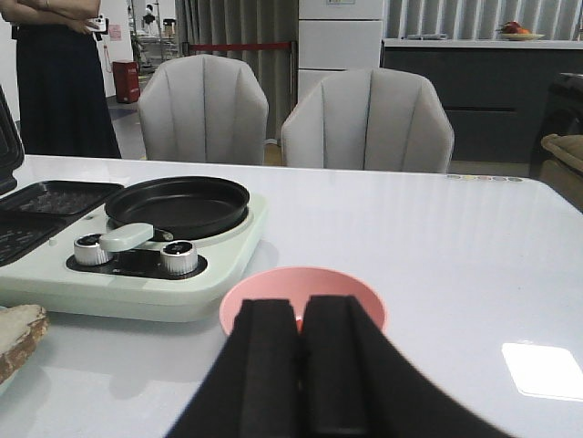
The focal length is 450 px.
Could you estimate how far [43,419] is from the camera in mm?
325

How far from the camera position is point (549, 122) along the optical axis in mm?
1924

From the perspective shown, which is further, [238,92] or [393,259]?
[238,92]

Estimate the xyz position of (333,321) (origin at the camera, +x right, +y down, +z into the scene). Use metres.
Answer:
(0.010, 0.025, 0.101)

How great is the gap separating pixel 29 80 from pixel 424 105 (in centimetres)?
182.6

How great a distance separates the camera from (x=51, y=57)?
207.2cm

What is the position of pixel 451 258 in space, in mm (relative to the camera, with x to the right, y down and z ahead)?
(203, 63, 562)

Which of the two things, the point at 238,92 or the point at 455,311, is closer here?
the point at 455,311

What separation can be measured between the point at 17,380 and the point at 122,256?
12.7 cm

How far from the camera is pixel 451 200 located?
74.4 cm

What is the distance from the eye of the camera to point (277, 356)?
88mm

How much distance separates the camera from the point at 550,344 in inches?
16.14

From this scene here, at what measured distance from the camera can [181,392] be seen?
354 millimetres

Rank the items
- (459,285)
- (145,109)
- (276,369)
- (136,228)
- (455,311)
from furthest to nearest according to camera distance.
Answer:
(145,109), (459,285), (455,311), (136,228), (276,369)

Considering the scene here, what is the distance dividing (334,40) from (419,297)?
2873 millimetres

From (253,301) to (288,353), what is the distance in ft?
0.081

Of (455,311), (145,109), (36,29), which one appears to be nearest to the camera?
(455,311)

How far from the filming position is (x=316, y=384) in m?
0.082

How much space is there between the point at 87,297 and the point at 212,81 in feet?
4.891

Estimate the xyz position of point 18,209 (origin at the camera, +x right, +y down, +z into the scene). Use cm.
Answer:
(-33.1, 0.1, 55.5)

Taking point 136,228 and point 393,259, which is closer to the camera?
point 136,228

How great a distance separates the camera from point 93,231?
486 mm

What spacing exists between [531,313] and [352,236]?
0.234m
